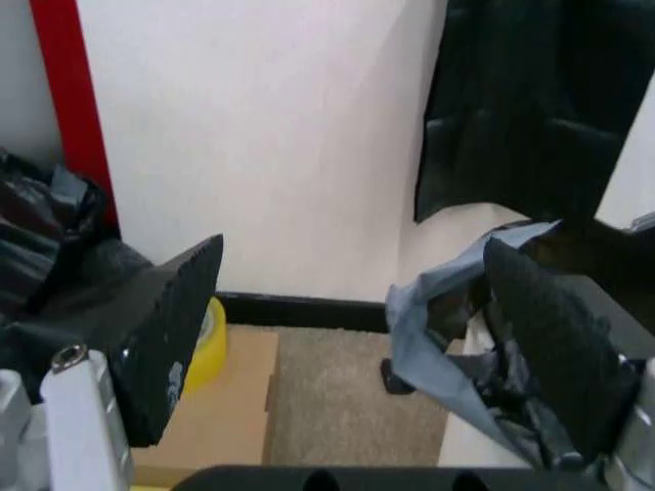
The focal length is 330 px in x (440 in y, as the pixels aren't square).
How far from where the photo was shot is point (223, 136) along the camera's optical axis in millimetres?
506

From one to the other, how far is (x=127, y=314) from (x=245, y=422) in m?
0.390

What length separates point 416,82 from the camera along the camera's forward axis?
0.480m

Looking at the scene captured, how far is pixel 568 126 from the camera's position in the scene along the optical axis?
1.513 feet

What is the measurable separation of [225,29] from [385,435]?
49.8 centimetres

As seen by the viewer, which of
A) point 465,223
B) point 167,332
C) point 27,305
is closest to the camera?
point 167,332

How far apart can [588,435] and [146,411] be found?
10.5cm

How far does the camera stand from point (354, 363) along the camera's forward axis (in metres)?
0.589

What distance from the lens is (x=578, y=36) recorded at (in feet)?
1.379

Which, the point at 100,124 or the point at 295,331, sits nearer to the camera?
the point at 100,124

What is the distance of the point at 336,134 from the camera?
19.97 inches

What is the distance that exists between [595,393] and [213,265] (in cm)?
11.0

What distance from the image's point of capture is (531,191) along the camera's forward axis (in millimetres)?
513

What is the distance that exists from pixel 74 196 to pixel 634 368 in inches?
29.59

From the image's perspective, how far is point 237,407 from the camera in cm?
44.2

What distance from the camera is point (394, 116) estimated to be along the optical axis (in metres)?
0.497

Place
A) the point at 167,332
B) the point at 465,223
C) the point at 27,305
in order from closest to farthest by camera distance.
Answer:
1. the point at 167,332
2. the point at 27,305
3. the point at 465,223

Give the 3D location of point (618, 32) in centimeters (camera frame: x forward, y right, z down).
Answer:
(39.7, 34.7, -19.4)

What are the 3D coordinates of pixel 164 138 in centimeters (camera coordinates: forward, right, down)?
(50.5, -25.3, -12.6)

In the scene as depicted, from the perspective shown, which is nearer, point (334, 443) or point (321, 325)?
point (334, 443)

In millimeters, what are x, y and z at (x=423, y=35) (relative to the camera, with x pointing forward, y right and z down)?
(457, 131, -221)

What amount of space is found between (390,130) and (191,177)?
319 millimetres
